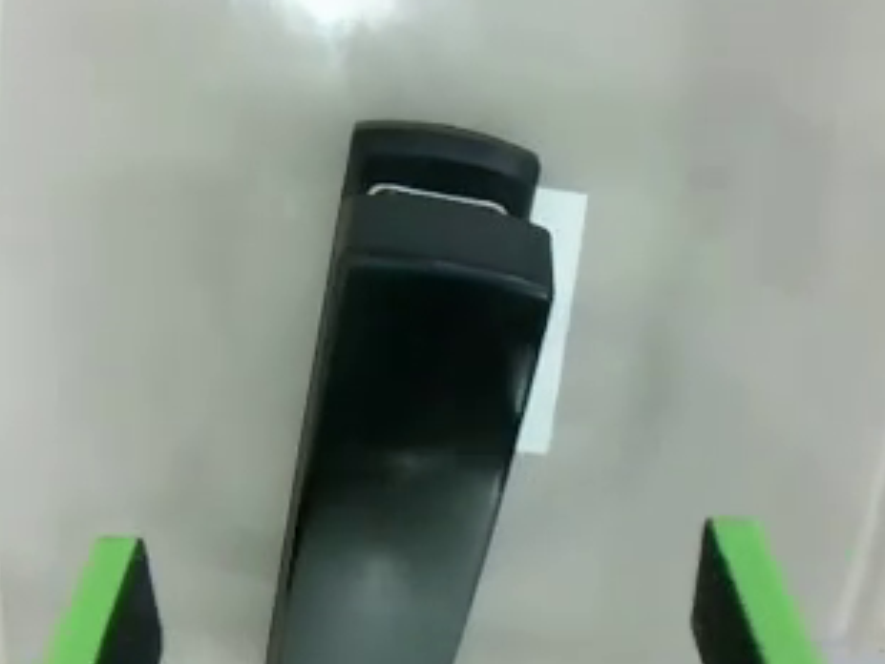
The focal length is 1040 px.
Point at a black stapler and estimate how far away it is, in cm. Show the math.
Pixel: (405, 542)
Edge pixels: (301, 448), (504, 482)
Span in pixels = √((504 − 301)² + (482 − 448)²) = 206 px
Physical span ≈ 2.9 cm
Distance from the camera = focal length × physical span ÷ span in pixels = 1040 × 2.9 ÷ 206 = 14.6 cm
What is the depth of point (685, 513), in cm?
19.6
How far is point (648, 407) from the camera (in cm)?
19.2
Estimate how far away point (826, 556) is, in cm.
19.9
